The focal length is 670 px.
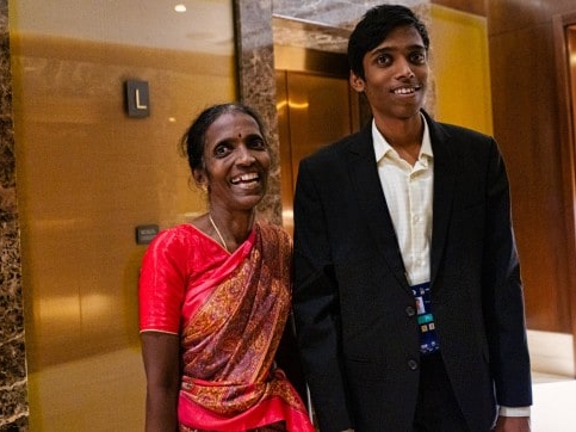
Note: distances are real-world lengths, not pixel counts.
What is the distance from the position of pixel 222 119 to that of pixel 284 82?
290cm

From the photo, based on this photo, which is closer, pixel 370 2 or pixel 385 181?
pixel 385 181

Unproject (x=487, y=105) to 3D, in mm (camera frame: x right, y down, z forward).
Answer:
(1705, -944, 5677)

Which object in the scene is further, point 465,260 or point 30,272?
point 30,272

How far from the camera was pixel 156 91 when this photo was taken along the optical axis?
11.4 feet

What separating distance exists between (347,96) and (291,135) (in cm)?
64

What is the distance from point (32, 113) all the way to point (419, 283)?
6.94 ft

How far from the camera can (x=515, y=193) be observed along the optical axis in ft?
18.5

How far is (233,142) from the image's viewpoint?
172cm

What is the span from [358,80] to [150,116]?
6.03 feet

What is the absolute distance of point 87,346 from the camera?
320 centimetres

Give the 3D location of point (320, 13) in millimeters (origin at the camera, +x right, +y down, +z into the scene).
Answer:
(209, -1312, 4339)

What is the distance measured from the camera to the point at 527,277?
5565mm

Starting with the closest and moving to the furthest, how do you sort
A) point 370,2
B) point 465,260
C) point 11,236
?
1. point 465,260
2. point 11,236
3. point 370,2

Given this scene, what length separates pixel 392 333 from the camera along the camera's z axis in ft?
5.40

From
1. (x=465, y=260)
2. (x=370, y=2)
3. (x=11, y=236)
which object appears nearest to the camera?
(x=465, y=260)

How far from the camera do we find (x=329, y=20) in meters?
4.38

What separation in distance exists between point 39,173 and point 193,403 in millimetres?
1841

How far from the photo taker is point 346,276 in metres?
1.68

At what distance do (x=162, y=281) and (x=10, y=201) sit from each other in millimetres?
1666

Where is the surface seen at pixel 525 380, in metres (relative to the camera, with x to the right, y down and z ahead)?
(0.60, 0.42, 1.69)

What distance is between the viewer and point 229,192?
1.71 meters

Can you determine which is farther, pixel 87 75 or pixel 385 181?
pixel 87 75
